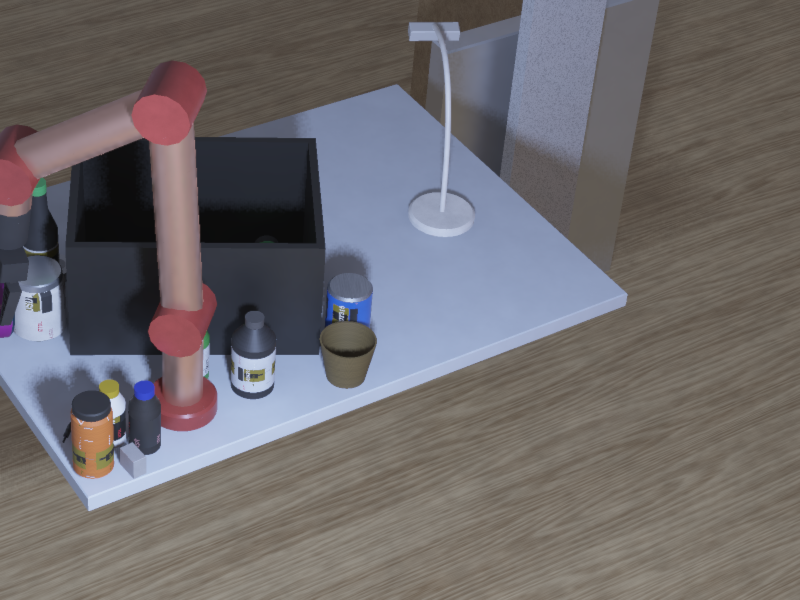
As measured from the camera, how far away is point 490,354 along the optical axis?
3.192 metres

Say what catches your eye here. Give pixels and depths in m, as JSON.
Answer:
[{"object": "cup", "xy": [347, 353], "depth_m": 3.105}, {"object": "can", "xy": [349, 299], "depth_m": 3.070}]

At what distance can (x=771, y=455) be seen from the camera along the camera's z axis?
167.28 inches

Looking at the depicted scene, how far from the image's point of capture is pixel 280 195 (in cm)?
326.9

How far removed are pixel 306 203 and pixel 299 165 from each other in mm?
65

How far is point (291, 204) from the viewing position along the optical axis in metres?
3.283

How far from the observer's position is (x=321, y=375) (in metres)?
3.088

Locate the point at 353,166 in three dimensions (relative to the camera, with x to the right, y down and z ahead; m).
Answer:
(-0.086, -0.246, 3.539)

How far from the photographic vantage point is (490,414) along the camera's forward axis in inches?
168.67

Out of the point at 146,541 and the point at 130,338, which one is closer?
the point at 130,338

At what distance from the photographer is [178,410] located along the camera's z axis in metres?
2.949

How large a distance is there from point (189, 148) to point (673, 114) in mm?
2827

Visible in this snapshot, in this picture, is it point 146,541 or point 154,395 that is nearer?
point 154,395

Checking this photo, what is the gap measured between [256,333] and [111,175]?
1.448 ft

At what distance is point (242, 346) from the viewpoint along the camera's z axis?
297.3 cm

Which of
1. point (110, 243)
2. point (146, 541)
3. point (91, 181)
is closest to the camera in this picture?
point (110, 243)

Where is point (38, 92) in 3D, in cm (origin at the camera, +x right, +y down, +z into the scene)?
(-96.7, -55.5, 513.2)

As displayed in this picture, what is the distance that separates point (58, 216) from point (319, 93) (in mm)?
1954
